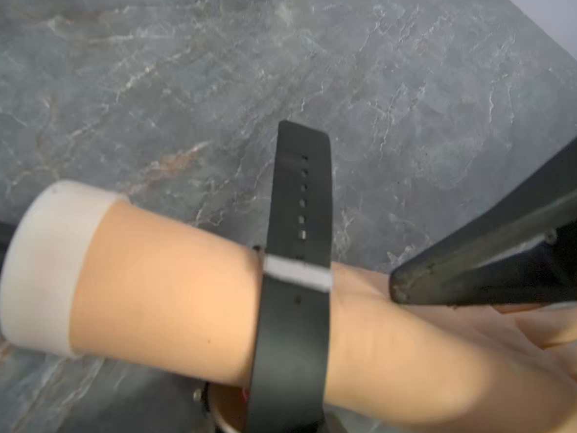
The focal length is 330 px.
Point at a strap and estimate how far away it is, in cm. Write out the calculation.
Position in the image: (291, 347)
Edges: (261, 293), (328, 303)
Span in the image = sqrt((328 - 261)^2 + (303 - 293)^2) = 68 px
True span: about 1.9 cm
Distance from the camera = focal length * true span / span in the image = 330 * 1.9 / 68 = 9.2 cm
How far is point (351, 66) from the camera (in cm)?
24.5
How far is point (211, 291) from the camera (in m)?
0.085
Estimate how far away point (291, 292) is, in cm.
8.9
